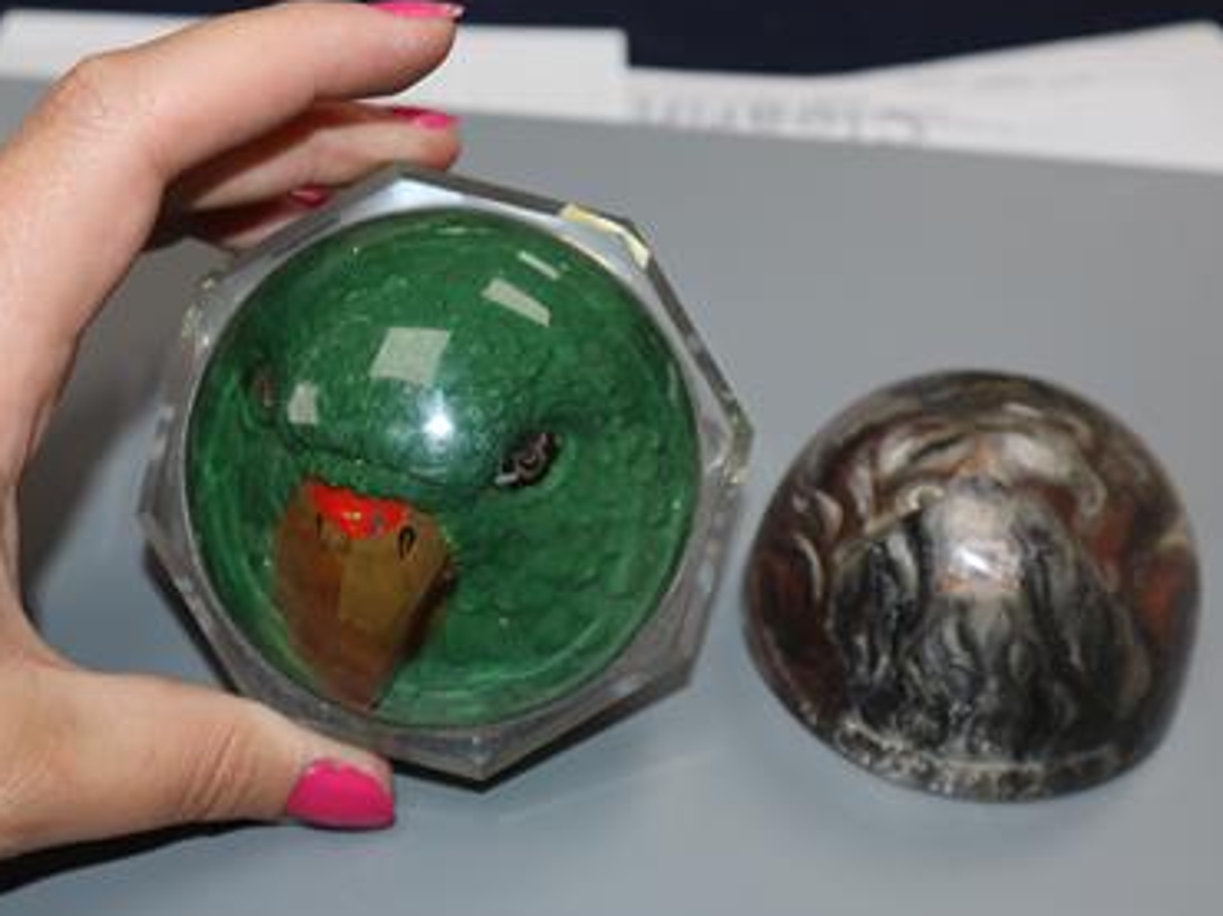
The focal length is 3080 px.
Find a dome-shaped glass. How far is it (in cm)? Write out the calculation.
Location: (444, 467)
Endpoints: (199, 302), (689, 646)
Span in the image = √((689 - 199)² + (646 - 302)²) = 599 px
Actual span ≈ 10.3 cm
Depth = focal length × actual span / span in the image = 3080 × 10.3 / 599 = 53.0 cm
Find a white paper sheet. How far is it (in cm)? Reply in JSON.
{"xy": [457, 84], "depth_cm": 72.8}
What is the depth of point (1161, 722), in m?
0.564
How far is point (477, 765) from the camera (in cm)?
54.3
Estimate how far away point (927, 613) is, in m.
0.545
